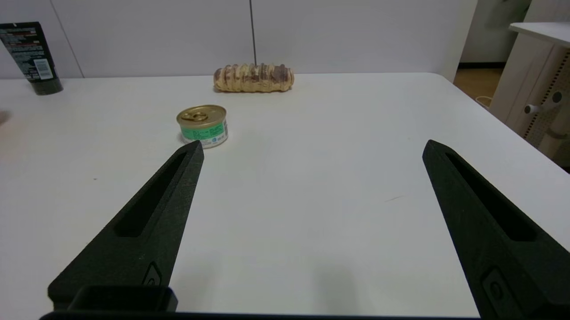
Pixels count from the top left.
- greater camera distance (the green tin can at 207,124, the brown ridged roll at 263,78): The brown ridged roll.
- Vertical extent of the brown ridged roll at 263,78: 42 mm.
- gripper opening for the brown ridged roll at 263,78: 53 mm.
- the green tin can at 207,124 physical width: 60 mm.
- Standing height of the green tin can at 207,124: 39 mm.
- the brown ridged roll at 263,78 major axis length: 152 mm.
